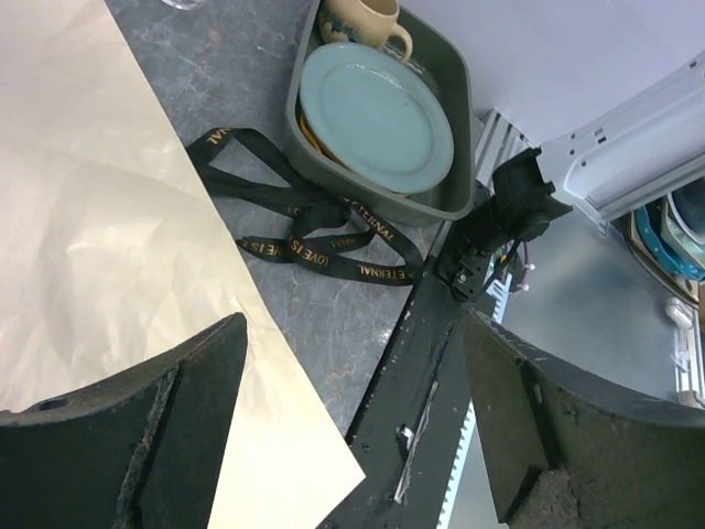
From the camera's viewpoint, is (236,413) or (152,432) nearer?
(152,432)

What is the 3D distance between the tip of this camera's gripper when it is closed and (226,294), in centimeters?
26.9

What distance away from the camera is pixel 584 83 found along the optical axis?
2.286 ft

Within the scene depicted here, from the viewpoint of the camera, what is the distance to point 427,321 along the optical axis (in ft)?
1.657

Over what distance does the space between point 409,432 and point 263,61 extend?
47.1cm

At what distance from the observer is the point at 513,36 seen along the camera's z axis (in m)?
0.681

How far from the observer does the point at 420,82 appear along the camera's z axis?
1.967 feet

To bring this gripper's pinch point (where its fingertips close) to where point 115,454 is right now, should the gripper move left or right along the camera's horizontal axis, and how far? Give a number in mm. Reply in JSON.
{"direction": "left", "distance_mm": 37}

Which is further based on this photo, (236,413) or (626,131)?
(626,131)

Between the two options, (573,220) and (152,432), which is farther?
(573,220)

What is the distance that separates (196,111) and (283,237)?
0.543 feet

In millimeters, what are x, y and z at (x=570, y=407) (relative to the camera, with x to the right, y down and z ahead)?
(37, 25, 75)

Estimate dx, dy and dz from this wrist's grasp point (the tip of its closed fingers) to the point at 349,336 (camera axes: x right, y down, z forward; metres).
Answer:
(-0.008, 0.054, 0.298)

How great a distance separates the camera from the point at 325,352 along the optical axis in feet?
1.399

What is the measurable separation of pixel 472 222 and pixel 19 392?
0.485 metres

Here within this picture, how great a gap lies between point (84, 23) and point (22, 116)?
0.108 metres

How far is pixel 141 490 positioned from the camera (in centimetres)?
7.6

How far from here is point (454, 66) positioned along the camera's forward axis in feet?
2.198

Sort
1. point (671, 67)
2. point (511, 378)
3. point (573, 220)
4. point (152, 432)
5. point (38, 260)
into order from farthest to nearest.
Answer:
point (573, 220) → point (671, 67) → point (38, 260) → point (511, 378) → point (152, 432)

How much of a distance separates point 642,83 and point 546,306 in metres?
0.388

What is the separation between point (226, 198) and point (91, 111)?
14.0 centimetres

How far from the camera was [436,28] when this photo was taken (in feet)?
2.338

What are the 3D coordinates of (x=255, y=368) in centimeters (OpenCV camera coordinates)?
(-9.2, 9.1, 38.3)

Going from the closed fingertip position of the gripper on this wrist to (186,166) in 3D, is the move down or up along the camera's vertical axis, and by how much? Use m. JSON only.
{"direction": "up", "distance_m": 0.112}

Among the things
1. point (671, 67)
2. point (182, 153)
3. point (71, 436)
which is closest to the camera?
point (71, 436)

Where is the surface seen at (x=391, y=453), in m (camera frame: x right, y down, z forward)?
(0.032, 0.181, 0.417)

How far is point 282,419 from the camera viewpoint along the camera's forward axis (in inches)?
14.93
